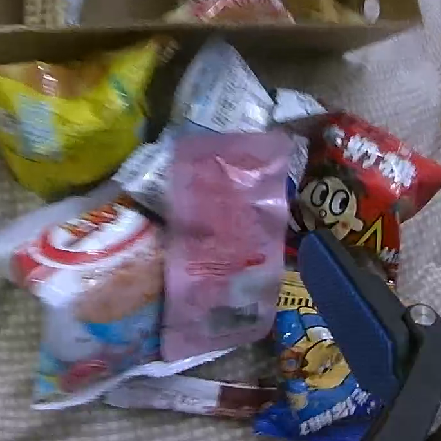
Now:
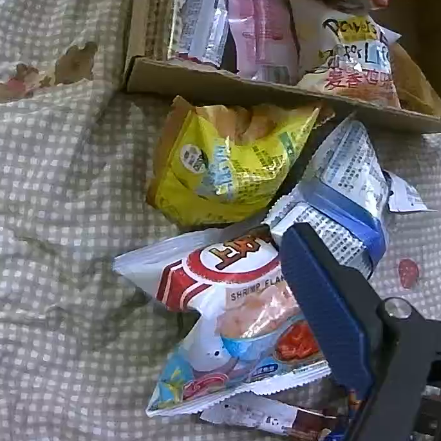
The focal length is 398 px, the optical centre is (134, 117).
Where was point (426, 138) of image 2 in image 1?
[346, 57]
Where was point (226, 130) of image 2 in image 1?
[49, 86]
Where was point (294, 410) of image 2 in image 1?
[216, 386]
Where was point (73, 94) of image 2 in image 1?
out of view
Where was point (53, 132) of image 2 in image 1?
out of view
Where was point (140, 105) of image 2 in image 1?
out of view
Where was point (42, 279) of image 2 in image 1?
out of view
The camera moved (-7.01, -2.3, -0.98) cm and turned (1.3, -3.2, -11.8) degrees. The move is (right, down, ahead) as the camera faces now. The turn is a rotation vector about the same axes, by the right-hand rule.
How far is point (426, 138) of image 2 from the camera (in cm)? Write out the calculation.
Same point in image 1: (346, 57)
Lens distortion: too large to triangulate
Depth ≈ 27.6 cm
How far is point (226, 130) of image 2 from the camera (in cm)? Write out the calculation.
Same point in image 1: (49, 86)
Lens distortion: small
With the camera's turn undone = (49, 86) rotated by (-1.3, 3.2, 11.8) degrees = (79, 81)
Parallax in x = 79 - 226 = -147 px
Pixels from centre = 79 - 134 = -55 px
Depth = (focal length × move right - pixels from centre × move ahead) / parallax = (398 × (-7.01) - (-55) × (-0.98)) / (-147) = (-2789.98 - 53.9) / (-147) = -2843.88 / (-147) = 19.3 cm
